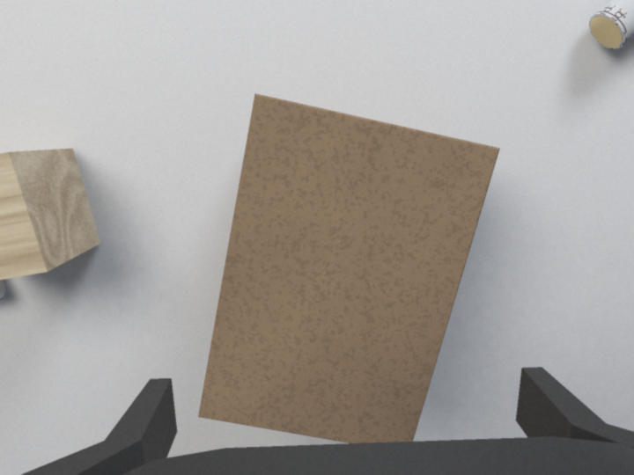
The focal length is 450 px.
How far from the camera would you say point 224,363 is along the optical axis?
19.4cm

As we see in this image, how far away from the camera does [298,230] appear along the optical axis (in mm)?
182

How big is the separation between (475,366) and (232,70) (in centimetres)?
22.3

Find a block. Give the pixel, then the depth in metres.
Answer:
[42, 212], 0.207 metres

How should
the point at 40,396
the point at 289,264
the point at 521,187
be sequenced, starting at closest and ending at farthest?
1. the point at 289,264
2. the point at 521,187
3. the point at 40,396

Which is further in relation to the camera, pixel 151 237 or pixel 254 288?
pixel 151 237

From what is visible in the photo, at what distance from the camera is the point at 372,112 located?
24.2cm

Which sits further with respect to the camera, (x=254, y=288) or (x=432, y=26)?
(x=432, y=26)

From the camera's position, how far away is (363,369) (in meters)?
0.196

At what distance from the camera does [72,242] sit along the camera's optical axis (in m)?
0.227

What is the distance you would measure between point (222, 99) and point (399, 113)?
9.5 cm

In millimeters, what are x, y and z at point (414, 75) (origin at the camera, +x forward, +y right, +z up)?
(238, 51, 86)

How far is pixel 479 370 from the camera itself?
278 millimetres

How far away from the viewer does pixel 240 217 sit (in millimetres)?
180

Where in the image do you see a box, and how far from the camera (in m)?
[340, 273], 0.186 m

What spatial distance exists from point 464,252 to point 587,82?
135 millimetres

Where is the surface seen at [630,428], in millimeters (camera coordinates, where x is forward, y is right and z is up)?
(290, 201, -123)

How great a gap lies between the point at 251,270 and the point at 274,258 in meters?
0.011

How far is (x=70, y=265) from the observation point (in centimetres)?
25.8
